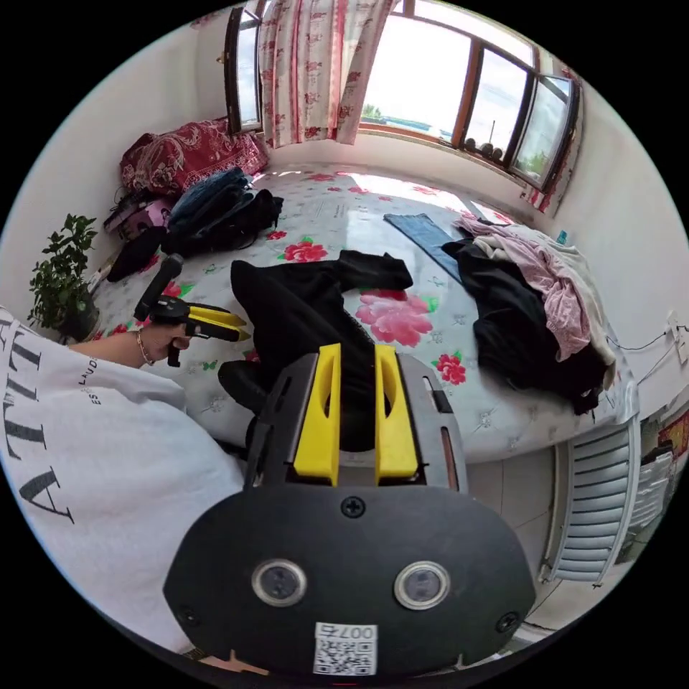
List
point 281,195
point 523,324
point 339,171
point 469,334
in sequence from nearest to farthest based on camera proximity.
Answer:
point 523,324
point 469,334
point 281,195
point 339,171

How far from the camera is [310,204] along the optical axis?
884mm

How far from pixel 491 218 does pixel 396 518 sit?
197.4cm

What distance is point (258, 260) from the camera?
24.33 inches

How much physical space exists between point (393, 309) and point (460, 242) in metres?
0.52

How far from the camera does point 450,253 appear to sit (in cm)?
70.3

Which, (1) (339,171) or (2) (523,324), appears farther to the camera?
(1) (339,171)

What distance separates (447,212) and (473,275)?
0.76 meters

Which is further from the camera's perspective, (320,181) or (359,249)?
(320,181)

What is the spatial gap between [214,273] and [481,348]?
2.806 ft

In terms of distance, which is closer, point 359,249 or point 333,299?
point 333,299

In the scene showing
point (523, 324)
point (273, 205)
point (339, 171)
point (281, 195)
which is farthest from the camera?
point (339, 171)

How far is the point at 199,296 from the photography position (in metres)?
0.53

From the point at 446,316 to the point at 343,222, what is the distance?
60.7 cm

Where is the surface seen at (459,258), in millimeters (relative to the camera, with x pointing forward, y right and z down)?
(635, 441, -347)

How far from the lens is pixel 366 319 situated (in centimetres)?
50.3

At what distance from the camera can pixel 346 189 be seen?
1.04 metres

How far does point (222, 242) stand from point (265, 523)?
84.5 centimetres

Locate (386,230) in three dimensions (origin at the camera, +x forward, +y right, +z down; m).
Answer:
(0.766, 0.192, -0.521)

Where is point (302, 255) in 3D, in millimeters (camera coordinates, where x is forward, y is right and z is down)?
(636, -133, -328)

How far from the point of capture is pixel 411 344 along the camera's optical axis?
1.554 feet

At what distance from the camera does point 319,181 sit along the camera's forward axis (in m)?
1.13

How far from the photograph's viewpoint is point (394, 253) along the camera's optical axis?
67.0cm
